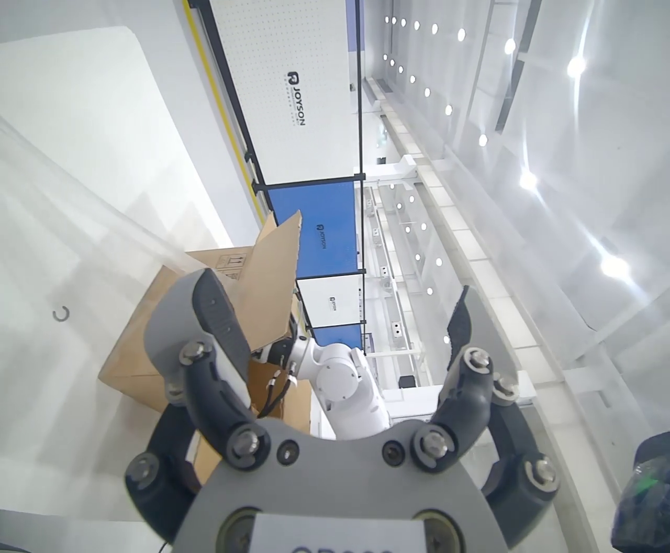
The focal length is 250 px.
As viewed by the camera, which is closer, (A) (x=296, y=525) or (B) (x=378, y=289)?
(A) (x=296, y=525)

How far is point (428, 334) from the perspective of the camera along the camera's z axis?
6.380 meters

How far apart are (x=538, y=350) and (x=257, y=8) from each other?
5.648m

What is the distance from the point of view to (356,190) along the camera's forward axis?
123.71 inches

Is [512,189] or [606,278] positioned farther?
[512,189]

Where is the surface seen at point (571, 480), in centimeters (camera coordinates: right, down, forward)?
(320.6, 286.0, 310.0)

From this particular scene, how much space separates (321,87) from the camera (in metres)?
2.054

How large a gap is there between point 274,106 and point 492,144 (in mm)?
4530

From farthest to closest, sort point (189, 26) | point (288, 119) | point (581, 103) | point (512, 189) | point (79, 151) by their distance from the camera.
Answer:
point (512, 189) > point (581, 103) > point (288, 119) > point (189, 26) > point (79, 151)

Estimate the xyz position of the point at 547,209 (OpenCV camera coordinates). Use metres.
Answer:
(3.268, -1.072, 3.835)

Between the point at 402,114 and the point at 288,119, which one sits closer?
the point at 288,119

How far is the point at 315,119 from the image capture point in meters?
2.236

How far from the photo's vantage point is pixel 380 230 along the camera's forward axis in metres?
7.229

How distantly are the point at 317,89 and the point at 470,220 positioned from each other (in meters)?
4.715

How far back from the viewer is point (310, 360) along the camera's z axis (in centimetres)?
44.6

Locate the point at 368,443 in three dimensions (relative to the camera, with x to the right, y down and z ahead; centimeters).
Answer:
(0.7, 4.1, 6.0)

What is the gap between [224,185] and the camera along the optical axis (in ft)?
6.654

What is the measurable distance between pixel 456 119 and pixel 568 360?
17.605ft

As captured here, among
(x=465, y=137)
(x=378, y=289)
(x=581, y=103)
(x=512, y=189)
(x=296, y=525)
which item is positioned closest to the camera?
(x=296, y=525)

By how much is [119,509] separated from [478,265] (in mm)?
5699

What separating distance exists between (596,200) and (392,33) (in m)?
7.842

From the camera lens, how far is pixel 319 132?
2.322 m

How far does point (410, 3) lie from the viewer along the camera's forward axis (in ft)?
20.219
